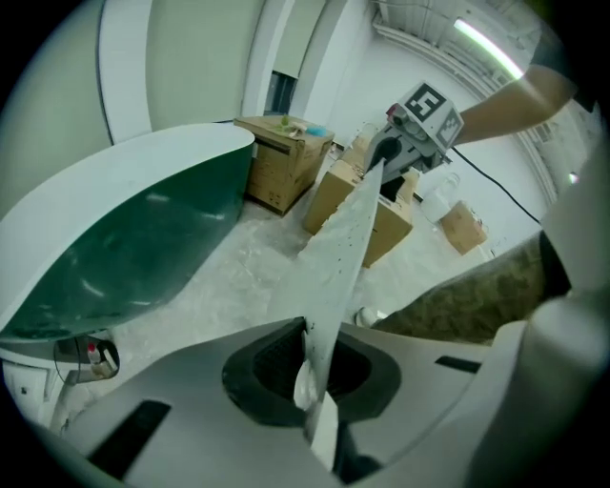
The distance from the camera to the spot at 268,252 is 91.3 centimeters.
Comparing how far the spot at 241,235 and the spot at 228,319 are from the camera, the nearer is the spot at 228,319.
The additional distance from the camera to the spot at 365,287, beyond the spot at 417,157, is 78.3 centimeters.
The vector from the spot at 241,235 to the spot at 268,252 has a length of 21.7 centimeters.
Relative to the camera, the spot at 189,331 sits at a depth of 51.9 centimeters.
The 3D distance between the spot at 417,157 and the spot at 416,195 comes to 363.5 centimeters.
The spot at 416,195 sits 276.7 centimeters from the camera.
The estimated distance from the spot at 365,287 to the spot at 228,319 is 88.8 centimeters.
